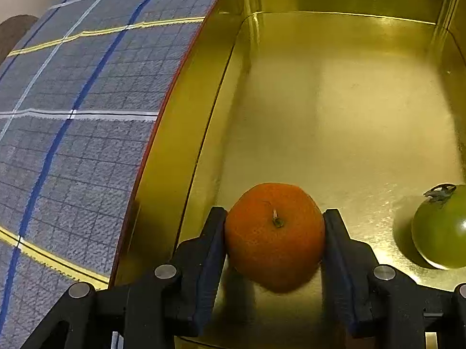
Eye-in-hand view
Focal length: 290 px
To push the orange near (276, 226) away from the green tomato near (451, 224), which side of the orange near (276, 226) does my hand go on, left or right, from the camera's view?
(a) right
(b) left
a

Picture this frame reflected across its vertical center line. On which side of the green tomato near (451, 224), left or right, does the orange near (276, 226) land?
(a) left
(b) right
b

